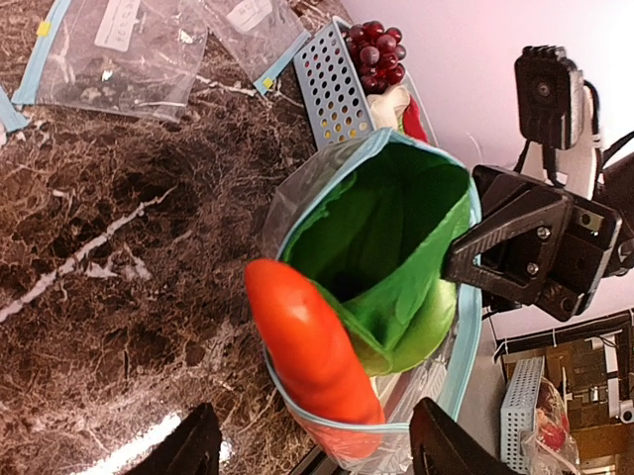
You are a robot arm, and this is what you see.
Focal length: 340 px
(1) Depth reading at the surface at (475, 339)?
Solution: about 16.6 centimeters
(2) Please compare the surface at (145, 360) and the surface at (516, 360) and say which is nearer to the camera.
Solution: the surface at (145, 360)
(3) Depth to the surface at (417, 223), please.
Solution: about 13.9 centimeters
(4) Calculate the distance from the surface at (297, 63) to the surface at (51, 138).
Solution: about 31.7 centimeters
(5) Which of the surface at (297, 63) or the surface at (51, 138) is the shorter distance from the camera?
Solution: the surface at (51, 138)
